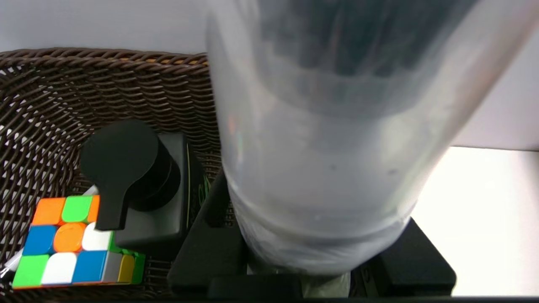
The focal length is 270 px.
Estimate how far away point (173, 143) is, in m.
0.154
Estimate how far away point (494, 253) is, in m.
0.225
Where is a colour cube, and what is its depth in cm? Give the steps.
Position in the image: (72, 244)
Edges: (75, 196), (79, 284)
Apparent size = sqrt((79 - 75)**2 + (284 - 196)**2) = 88 px
Actual size ~ 5.7 cm
Depth = focal length * actual size / apparent size = 270 * 5.7 / 88 = 17.5 cm
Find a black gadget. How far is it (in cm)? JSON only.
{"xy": [143, 189], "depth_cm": 11.4}
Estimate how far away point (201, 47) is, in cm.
19.3
